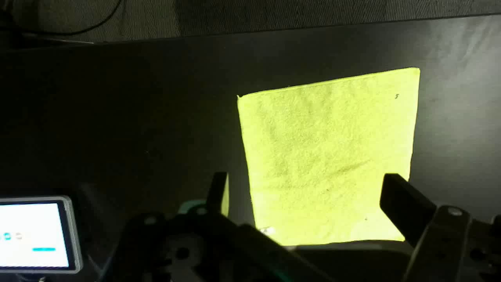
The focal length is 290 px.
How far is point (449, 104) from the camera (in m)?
0.495
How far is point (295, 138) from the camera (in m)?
0.557
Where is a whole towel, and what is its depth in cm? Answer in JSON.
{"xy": [326, 149], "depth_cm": 55.8}
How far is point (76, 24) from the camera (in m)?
1.321
